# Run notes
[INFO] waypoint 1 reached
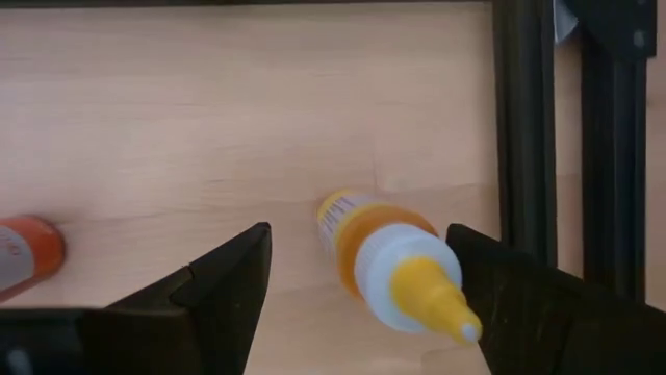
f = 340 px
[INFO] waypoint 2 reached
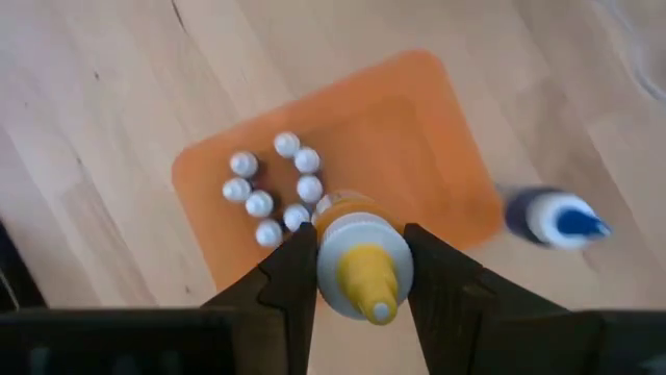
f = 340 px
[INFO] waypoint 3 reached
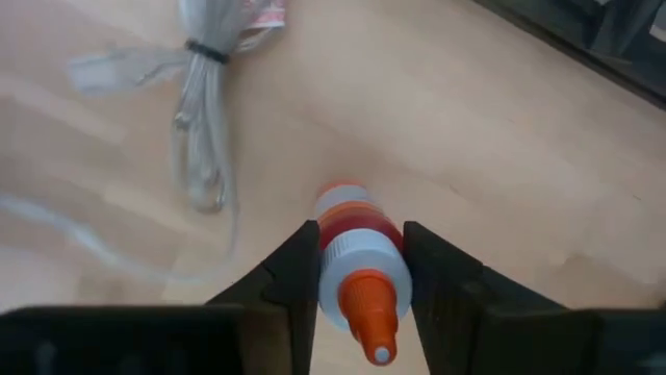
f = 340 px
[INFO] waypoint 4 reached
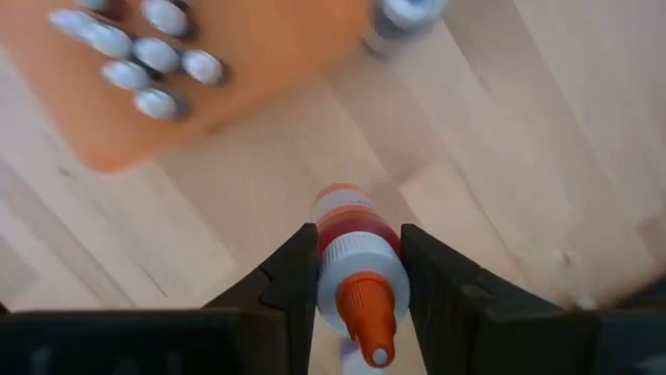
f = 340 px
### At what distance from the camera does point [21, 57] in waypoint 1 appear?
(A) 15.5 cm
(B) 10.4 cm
A

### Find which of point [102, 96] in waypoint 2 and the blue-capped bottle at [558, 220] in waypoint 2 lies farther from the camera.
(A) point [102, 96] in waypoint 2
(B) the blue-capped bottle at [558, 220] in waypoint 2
A

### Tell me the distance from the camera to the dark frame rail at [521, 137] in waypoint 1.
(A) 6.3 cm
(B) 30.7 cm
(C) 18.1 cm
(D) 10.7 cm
C

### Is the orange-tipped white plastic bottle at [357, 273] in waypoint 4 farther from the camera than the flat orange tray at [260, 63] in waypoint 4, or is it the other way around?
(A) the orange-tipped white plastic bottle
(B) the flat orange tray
B

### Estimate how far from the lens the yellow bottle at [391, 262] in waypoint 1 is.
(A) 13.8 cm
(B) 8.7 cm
B

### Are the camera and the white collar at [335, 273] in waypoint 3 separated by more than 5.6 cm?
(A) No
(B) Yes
B

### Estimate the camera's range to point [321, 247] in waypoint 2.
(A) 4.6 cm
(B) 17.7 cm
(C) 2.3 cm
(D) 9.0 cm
D

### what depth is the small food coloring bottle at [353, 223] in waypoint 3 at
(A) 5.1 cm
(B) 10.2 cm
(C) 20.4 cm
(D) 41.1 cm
B

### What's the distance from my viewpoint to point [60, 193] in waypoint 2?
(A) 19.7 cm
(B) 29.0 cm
B

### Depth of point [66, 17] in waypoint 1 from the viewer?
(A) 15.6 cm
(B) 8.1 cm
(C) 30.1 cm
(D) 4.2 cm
A

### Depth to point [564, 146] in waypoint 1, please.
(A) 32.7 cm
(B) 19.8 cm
B

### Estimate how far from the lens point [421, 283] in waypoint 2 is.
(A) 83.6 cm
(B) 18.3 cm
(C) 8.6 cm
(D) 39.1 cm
C

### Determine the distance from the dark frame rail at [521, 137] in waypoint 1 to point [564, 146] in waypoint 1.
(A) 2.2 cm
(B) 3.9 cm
B

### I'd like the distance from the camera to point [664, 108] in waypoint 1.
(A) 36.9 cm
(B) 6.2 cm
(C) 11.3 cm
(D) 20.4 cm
D

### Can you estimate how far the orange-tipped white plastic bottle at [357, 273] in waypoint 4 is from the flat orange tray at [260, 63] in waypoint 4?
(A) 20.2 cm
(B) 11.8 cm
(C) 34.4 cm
A

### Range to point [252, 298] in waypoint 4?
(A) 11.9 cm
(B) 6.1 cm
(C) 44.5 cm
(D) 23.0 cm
B

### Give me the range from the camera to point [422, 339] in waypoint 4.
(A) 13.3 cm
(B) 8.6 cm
B

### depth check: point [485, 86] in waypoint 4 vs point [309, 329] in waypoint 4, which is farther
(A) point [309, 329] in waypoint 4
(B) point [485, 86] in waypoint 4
B

